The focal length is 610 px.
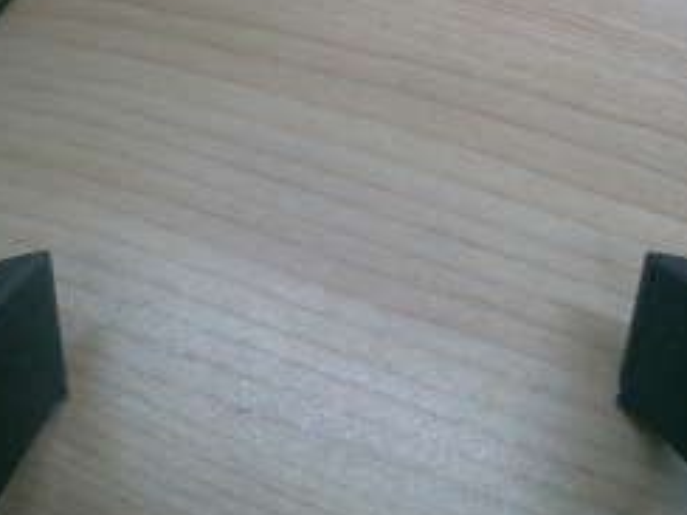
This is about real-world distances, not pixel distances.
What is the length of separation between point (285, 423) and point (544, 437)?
1.58 inches

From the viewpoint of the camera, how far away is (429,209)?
0.114 m

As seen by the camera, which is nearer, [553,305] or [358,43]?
[553,305]

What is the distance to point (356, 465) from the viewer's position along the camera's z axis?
94mm

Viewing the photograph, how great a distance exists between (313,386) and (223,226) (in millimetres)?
33

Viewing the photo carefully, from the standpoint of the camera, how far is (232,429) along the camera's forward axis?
0.310ft

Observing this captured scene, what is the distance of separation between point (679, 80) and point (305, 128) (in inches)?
3.12

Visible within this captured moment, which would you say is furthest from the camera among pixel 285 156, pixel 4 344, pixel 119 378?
pixel 285 156

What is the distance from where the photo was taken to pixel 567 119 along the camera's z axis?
0.126 m

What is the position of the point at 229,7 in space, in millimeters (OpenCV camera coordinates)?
(-25, -56, 132)

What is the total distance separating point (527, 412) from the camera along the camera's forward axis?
10.0 centimetres

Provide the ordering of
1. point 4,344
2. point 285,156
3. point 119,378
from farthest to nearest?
point 285,156, point 119,378, point 4,344

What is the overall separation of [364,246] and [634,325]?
44 mm

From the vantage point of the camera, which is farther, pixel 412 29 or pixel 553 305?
pixel 412 29

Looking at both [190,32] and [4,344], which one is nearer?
[4,344]

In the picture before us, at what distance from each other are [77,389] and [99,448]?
0.010m

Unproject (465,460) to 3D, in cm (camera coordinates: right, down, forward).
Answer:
(1.8, 3.1, 9.6)

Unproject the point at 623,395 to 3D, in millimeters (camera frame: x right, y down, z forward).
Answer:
(44, 22, 102)

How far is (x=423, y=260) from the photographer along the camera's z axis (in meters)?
0.110

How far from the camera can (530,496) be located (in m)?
0.095

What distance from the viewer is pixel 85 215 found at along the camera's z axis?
10.8cm

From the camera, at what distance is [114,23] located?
12.8 cm

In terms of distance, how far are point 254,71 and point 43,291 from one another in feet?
0.220
